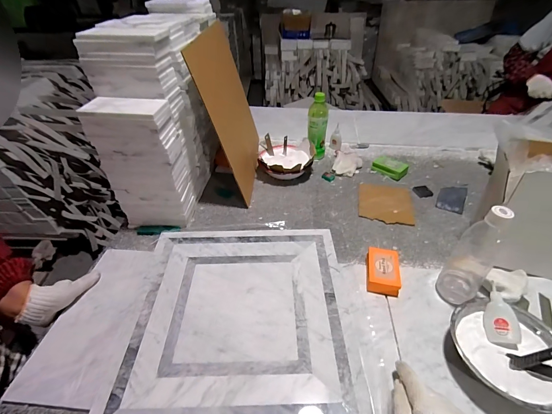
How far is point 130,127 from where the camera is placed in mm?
554

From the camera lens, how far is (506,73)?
156.3cm

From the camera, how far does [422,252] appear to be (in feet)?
2.20

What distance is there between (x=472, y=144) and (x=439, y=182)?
327mm

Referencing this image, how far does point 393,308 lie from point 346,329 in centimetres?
11.2

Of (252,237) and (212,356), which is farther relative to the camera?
(252,237)

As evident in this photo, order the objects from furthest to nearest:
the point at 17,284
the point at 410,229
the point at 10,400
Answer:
the point at 410,229 > the point at 17,284 > the point at 10,400

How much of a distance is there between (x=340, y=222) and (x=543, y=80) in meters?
1.40

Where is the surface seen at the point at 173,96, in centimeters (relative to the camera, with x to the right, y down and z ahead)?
(-22.1, -23.9, 63.2)

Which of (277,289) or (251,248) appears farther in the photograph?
(251,248)

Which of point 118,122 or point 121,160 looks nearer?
point 118,122

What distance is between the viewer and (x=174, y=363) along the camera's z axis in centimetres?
46.4

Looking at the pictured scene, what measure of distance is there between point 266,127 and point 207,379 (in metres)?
0.97

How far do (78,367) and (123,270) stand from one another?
19.4 centimetres

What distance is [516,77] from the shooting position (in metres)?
1.52

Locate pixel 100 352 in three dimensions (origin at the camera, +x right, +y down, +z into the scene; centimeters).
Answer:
(-29.1, 24.2, 48.6)

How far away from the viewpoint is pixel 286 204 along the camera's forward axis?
806 mm

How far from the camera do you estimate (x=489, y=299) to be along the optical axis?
50.0 centimetres

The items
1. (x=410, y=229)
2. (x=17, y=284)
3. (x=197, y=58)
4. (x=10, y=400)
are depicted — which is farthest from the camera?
(x=410, y=229)

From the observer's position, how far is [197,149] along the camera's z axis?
79.2 centimetres

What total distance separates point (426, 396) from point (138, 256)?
0.59 m

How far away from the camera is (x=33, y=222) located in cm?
150.7

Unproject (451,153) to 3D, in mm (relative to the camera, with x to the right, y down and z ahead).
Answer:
(613, -187, 1017)
